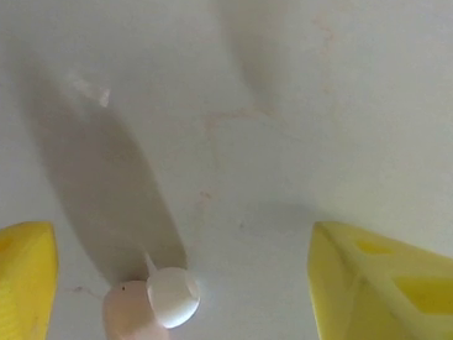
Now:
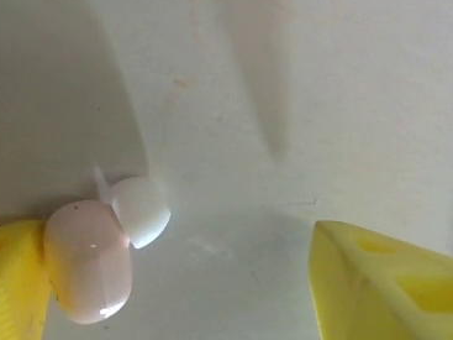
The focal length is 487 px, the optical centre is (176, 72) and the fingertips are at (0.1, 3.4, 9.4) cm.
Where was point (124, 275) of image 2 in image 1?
out of view
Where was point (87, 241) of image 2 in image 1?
[131, 317]
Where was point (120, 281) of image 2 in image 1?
out of view
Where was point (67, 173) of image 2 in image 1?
[124, 256]
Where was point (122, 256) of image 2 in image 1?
[162, 333]
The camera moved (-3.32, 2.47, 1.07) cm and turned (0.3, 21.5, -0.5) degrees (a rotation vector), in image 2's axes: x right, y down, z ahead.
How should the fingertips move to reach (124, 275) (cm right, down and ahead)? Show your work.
Same point in image 1: out of view, so can't triangulate
Depth ~ 8.8 cm
Right of the camera = (x - centre x) * depth / focal length = (124 - 176) * 8.8 / 487 = -0.9 cm
Down from the camera = (y - centre y) * depth / focal length = (275 - 72) * 8.8 / 487 = 3.7 cm
From the fingertips = (right, down, depth) - fingertips = (-0.9, 3.7, 8.8) - (0.1, 3.4, 9.4) = (-1.0, 0.3, -0.6) cm
Between the fingers? yes
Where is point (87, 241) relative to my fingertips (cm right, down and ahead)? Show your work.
Same point in image 1: (131, 317)
Lens distortion: small
Without the rotation = (131, 317) rotated by (-0.3, -21.5, 0.5) degrees = (-73, 348)
Parallax in x = -73 - 87 = -160 px
Pixels from centre = -73 - 176 = -249 px
Depth = (focal length * move right - pixels from centre * move ahead) / parallax = (487 * (-3.32) - (-249) * 1.07) / (-160) = (-1616.84 - (-266.43)) / (-160) = -1350.41 / (-160) = 8.4 cm
Right of the camera = (x - centre x) * depth / focal length = (87 - 176) * 8.4 / 487 = -1.5 cm
Down from the camera = (y - centre y) * depth / focal length = (241 - 72) * 8.4 / 487 = 2.9 cm
From the fingertips = (right, down, depth) - fingertips = (-1.5, 2.9, 8.4) - (0.1, 3.4, 9.4) = (-1.6, -0.5, -1.0) cm
Between the fingers? yes
